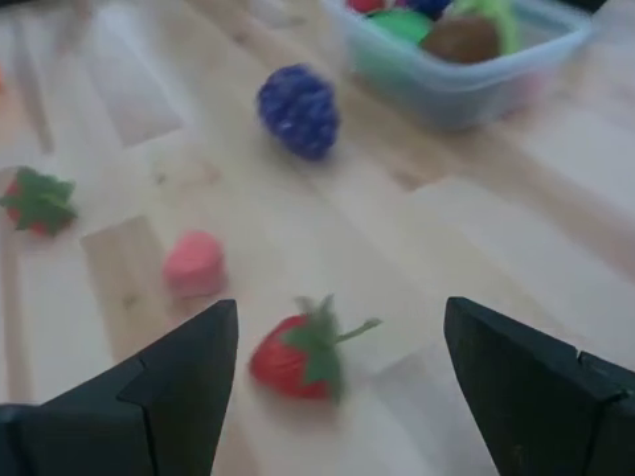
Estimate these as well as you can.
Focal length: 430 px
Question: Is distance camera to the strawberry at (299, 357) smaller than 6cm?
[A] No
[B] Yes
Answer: [A] No

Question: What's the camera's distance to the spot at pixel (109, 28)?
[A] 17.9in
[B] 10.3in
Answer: [A] 17.9in

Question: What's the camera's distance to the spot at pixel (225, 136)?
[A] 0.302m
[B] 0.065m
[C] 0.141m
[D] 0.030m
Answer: [A] 0.302m

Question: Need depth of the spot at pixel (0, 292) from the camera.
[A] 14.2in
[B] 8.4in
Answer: [B] 8.4in

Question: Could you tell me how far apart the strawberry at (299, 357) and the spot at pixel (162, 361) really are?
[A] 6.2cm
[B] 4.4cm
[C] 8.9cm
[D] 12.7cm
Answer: [C] 8.9cm

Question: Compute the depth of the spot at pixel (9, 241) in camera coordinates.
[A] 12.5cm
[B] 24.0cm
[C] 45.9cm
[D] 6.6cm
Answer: [B] 24.0cm

